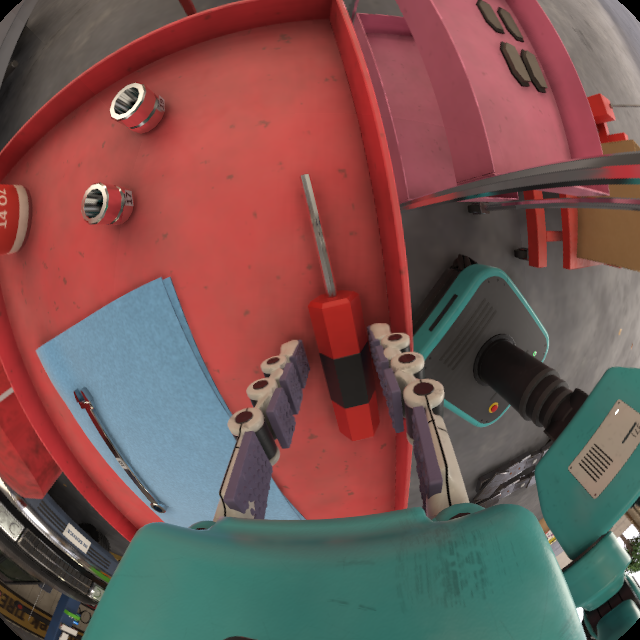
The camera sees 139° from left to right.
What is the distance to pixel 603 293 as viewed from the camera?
3.239ft

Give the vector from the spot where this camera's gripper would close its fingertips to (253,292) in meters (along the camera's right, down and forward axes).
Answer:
(-0.051, -0.041, 0.011)

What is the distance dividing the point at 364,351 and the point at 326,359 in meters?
0.023

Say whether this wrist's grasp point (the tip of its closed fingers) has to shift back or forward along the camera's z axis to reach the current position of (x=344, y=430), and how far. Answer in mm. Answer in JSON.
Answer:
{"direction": "forward", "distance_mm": 23}

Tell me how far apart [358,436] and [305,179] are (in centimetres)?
16.1

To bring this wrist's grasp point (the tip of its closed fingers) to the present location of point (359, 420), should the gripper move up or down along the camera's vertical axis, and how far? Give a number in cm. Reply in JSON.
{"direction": "down", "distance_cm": 4.1}

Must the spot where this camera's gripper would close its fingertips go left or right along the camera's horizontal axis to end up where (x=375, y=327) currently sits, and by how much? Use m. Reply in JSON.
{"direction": "right", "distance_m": 0.022}

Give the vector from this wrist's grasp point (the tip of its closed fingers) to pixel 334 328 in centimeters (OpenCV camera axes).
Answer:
(-0.2, -2.0, -0.7)

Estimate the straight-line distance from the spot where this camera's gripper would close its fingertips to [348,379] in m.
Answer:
0.013

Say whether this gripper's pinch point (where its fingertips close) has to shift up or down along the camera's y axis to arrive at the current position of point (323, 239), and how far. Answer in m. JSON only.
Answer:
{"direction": "up", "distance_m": 0.067}

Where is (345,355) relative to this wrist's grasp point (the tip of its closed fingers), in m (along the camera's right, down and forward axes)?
(0.004, -0.004, -0.002)

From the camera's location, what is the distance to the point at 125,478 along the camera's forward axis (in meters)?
0.208

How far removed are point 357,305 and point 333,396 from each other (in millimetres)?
61

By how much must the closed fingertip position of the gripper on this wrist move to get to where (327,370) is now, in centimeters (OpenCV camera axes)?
(-0.5, 0.6, 1.0)

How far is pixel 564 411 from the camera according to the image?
0.408m

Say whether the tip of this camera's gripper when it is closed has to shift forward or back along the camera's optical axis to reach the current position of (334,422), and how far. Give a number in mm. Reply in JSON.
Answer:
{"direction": "forward", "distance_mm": 44}

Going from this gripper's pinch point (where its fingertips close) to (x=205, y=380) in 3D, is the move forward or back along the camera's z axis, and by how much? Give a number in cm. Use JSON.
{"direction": "forward", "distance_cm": 2.4}

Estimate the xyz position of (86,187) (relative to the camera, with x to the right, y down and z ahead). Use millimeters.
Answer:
(-176, -100, 124)

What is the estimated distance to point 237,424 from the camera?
0.092m

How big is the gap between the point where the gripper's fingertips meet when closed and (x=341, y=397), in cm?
2.4
